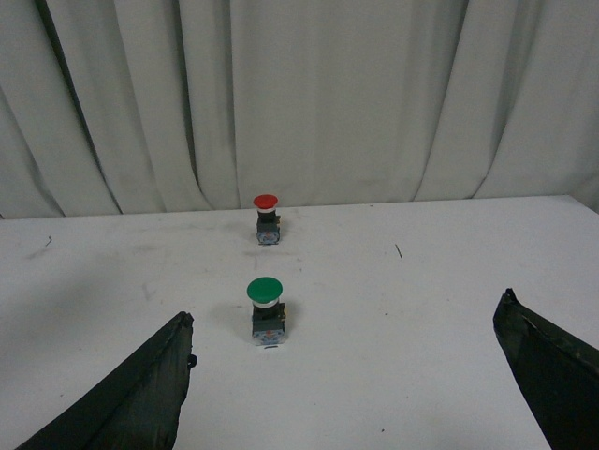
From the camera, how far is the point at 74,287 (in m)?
0.531

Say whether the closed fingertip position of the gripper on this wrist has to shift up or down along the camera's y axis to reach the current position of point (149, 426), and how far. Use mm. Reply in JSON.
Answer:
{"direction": "down", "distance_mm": 21}

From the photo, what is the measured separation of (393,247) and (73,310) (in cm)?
46.7

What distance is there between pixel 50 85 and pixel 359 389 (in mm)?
608

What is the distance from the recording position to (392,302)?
0.485 m

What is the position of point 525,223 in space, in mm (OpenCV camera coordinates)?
(393, -10, 645)

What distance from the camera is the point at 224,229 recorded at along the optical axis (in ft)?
2.149

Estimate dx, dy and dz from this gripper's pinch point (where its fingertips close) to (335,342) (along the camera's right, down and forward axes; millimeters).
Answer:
(33, 108, 329)

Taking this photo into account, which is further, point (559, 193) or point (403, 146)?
point (559, 193)

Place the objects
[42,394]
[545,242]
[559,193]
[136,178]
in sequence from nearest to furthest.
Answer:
[42,394], [545,242], [136,178], [559,193]

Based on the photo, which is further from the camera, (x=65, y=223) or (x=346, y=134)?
(x=65, y=223)

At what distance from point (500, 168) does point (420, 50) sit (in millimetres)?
272

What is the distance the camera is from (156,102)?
0.564m

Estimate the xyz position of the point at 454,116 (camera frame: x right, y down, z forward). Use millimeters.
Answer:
(250, -183, 601)

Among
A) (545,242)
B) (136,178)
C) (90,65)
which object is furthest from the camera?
(136,178)

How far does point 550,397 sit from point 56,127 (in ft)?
2.331

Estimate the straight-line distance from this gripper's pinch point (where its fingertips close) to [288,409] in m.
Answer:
0.301

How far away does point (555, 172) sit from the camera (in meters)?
0.692

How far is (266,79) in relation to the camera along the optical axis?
0.563m

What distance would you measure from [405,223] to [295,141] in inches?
9.43

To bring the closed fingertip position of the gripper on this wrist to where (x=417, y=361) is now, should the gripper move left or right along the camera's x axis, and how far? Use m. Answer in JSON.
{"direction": "right", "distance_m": 0.120}

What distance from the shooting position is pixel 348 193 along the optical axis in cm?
70.1

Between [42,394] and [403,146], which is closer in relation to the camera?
[42,394]

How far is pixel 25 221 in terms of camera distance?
2.297ft

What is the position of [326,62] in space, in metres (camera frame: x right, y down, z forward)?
(0.038, -0.249, 0.554)

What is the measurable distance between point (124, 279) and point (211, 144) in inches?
9.98

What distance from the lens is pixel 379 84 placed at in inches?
22.55
